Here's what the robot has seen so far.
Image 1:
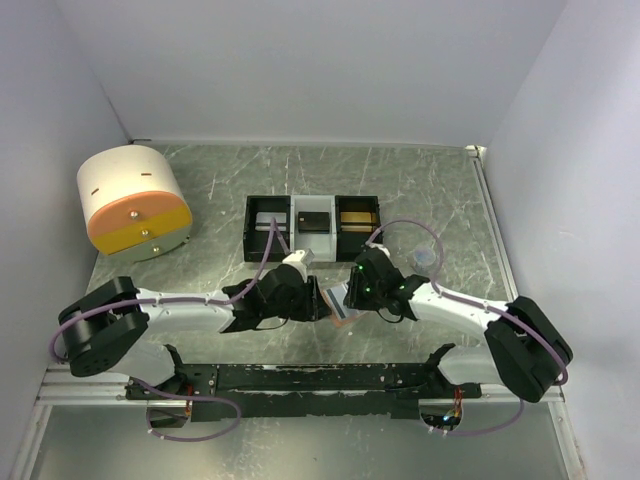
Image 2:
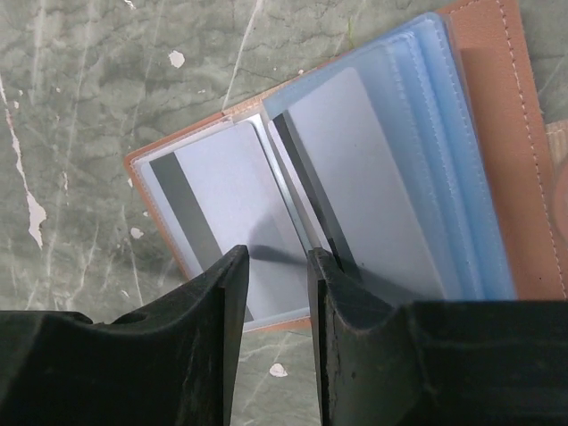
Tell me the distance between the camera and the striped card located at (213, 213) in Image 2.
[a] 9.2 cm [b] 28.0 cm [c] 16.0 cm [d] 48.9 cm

c

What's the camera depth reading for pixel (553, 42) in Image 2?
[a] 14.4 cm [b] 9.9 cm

b

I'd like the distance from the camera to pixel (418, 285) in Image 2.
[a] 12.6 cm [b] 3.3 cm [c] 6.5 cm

a

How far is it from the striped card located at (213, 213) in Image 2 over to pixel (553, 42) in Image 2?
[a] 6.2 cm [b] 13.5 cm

b

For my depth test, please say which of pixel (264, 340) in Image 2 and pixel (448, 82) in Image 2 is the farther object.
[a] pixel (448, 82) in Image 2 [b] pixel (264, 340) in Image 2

b

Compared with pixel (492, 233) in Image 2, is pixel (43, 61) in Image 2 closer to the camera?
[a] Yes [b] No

b

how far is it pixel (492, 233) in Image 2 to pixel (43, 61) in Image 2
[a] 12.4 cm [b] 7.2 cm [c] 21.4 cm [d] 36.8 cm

c

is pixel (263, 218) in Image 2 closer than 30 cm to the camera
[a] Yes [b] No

a

